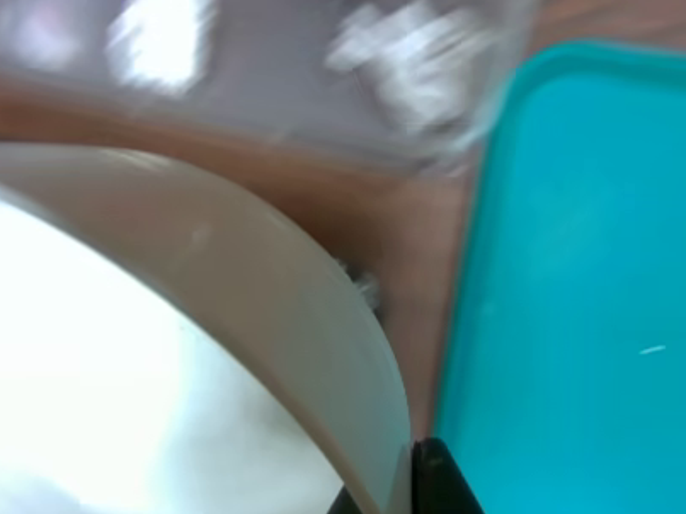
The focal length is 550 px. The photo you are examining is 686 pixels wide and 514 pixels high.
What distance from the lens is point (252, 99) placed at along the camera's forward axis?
342mm

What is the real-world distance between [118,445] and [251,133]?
0.240 m

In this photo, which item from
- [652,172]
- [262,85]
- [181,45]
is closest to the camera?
[652,172]

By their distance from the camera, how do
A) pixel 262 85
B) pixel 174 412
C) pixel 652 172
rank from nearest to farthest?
pixel 174 412, pixel 652 172, pixel 262 85

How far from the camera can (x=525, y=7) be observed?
312 millimetres

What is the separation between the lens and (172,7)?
1.045 feet

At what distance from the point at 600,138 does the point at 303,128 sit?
173mm

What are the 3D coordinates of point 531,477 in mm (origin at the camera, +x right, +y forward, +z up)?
(114, 319, -133)

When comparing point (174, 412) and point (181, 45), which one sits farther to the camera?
point (181, 45)

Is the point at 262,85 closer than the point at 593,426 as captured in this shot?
No

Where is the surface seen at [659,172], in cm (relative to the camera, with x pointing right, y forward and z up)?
(18.2, 29.9, 4.9)

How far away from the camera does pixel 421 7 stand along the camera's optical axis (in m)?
0.321

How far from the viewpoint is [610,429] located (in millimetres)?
309

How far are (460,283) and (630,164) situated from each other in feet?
0.393

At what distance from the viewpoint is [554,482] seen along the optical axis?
0.316 m

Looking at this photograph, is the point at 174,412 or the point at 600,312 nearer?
the point at 174,412

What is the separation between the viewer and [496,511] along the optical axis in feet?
1.062

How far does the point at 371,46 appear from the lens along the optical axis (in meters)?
0.298

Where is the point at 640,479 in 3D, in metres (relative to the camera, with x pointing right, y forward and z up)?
(0.177, 0.306, -0.132)

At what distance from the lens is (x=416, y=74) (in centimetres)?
27.9

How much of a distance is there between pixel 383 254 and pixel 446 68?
112mm

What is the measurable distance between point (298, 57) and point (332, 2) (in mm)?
37

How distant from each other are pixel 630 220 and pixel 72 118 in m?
0.345
